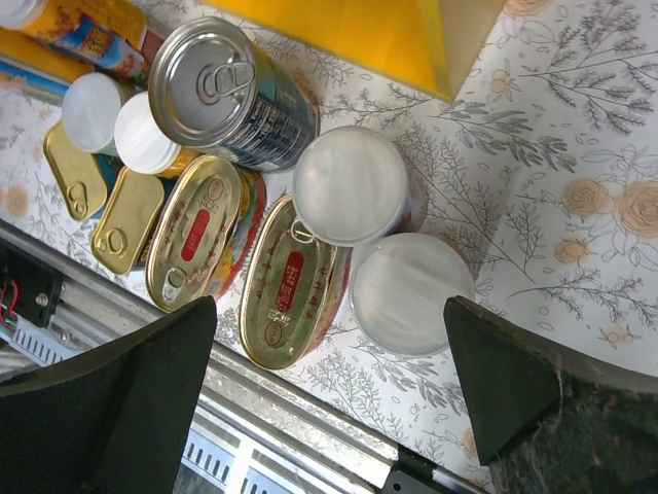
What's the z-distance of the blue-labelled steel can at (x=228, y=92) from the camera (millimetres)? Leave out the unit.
258
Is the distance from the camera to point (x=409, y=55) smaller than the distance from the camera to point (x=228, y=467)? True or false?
True.
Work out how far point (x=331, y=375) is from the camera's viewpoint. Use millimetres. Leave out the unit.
355
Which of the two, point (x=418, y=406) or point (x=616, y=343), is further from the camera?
point (x=418, y=406)
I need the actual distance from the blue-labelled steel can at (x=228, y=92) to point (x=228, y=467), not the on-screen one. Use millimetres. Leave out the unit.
344
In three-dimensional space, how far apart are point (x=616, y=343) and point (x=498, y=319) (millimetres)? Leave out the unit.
235
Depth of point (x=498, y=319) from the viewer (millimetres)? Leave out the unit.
112
